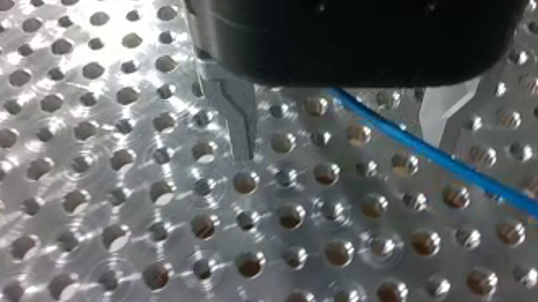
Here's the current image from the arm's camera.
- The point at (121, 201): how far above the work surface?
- About 0.0 centimeters.
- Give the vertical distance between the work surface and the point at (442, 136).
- About 2.6 centimeters.
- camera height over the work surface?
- About 15.6 centimeters.
